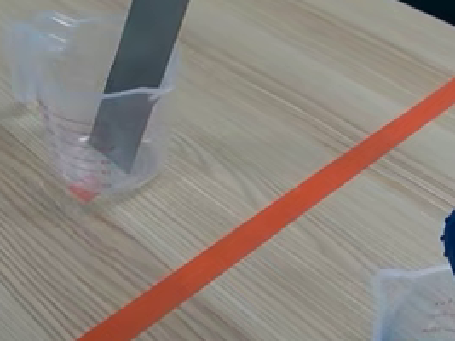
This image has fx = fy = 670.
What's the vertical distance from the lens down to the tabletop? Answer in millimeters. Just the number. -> 306
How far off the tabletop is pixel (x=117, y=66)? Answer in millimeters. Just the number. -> 61
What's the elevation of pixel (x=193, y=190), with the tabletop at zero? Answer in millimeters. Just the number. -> 0
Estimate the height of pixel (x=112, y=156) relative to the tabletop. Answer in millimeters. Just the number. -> 39
